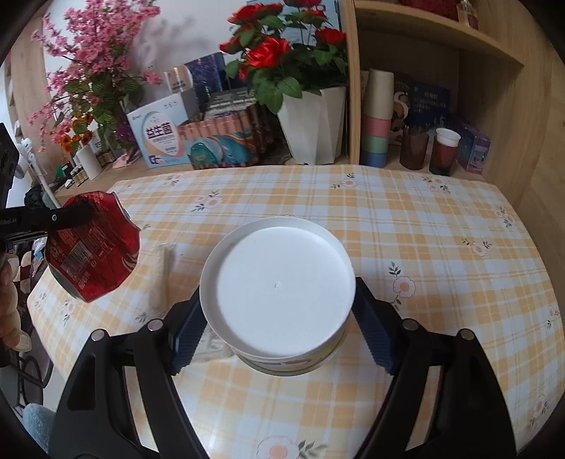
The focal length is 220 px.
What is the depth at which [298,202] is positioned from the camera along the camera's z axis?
36.9 cm

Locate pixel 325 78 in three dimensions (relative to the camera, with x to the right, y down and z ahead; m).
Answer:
(0.084, -0.292, 0.353)

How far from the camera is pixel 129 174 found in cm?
71.4

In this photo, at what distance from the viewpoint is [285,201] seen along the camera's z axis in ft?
1.231

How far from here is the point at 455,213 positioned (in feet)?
0.994

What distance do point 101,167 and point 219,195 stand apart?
3.646 ft

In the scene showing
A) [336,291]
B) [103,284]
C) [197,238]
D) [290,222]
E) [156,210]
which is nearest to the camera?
[336,291]

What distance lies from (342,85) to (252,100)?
265 mm

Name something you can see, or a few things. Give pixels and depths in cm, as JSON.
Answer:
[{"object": "cup", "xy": [279, 282], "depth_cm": 9.2}]

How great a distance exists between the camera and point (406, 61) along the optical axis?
459 millimetres

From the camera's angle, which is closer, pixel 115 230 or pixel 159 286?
pixel 115 230

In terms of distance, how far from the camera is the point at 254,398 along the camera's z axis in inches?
6.37

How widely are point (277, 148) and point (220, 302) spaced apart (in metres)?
0.568

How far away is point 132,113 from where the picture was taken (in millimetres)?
533

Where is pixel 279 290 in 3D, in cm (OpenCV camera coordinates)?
(-0.2, 2.7, 8.9)

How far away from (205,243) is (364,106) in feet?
1.330

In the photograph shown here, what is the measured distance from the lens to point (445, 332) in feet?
0.569

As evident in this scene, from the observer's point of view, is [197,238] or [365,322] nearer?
[365,322]
